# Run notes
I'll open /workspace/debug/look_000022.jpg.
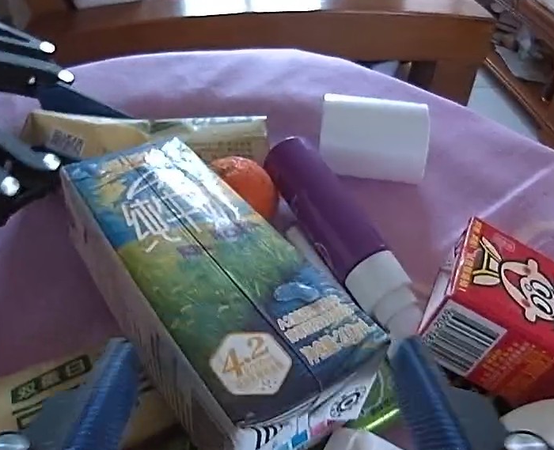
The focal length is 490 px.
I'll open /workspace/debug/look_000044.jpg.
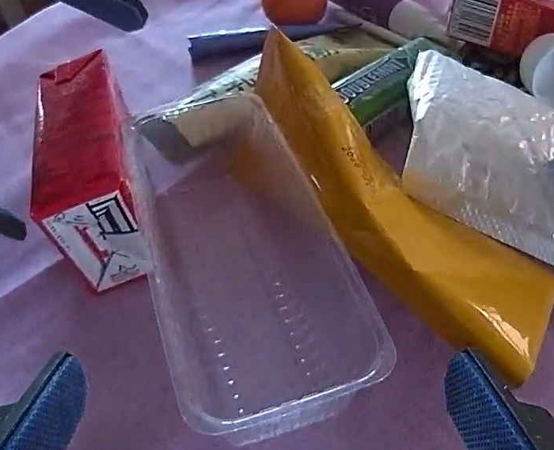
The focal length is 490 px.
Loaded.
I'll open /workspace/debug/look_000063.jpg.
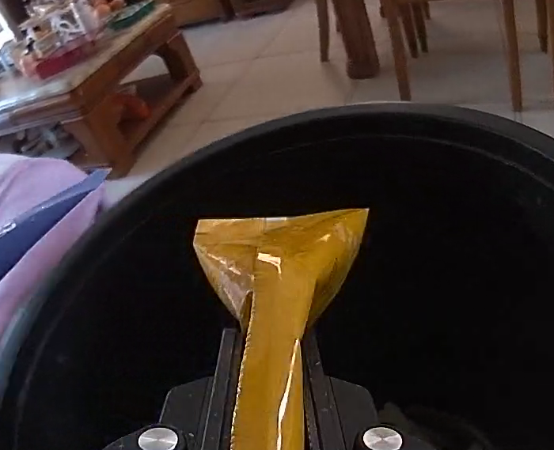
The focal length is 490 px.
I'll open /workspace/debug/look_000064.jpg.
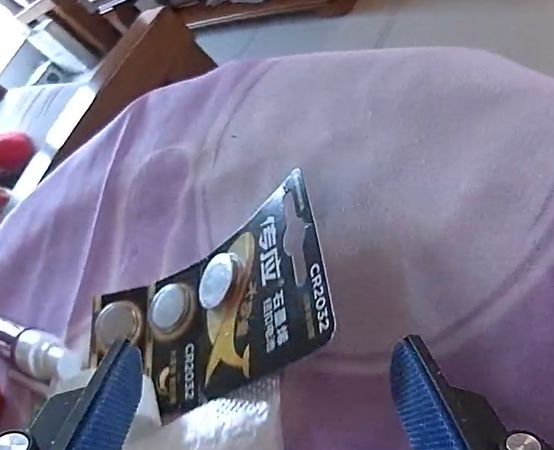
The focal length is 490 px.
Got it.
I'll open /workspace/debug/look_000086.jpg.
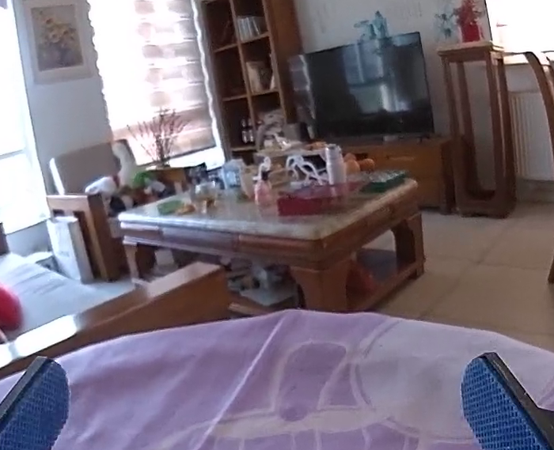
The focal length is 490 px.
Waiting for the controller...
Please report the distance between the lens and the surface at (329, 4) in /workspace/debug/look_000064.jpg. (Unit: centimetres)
about 148.0 cm
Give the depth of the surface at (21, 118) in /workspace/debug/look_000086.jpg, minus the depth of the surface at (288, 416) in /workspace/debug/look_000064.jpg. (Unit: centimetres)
309.9 cm
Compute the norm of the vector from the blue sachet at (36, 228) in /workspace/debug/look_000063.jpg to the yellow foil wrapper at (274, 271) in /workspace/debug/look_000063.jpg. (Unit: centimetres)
about 7.7 cm
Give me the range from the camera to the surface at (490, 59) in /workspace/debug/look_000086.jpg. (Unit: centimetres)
about 268.3 cm
